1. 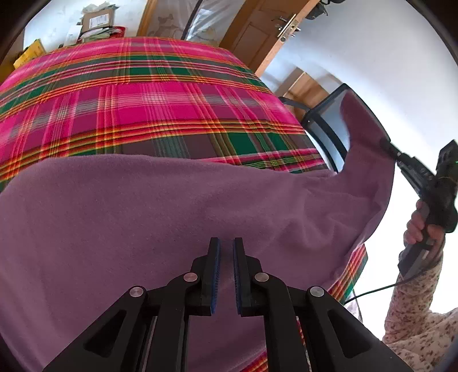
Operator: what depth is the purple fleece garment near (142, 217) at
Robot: Approx. 12 cm
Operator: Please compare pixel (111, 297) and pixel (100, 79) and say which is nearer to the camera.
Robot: Pixel (111, 297)
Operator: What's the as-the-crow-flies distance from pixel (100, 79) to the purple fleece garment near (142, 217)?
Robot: Approx. 26 cm
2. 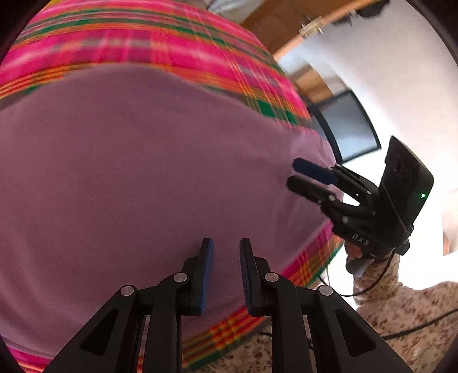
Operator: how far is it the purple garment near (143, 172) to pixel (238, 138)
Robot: Approx. 11 cm
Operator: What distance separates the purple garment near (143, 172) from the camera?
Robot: Approx. 13 cm
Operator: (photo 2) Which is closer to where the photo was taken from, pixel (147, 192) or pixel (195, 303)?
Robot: Pixel (195, 303)
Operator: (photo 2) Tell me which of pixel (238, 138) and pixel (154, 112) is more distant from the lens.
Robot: Pixel (238, 138)
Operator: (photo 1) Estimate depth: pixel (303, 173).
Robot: Approx. 27 cm
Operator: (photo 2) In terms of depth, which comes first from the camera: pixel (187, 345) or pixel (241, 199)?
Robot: Pixel (187, 345)
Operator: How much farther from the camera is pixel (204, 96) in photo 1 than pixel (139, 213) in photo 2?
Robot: 14 cm
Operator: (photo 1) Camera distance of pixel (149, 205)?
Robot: Approx. 12 cm
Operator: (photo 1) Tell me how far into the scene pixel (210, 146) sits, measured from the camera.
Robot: Approx. 21 cm
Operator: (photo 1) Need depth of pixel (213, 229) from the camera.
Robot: Approx. 13 cm
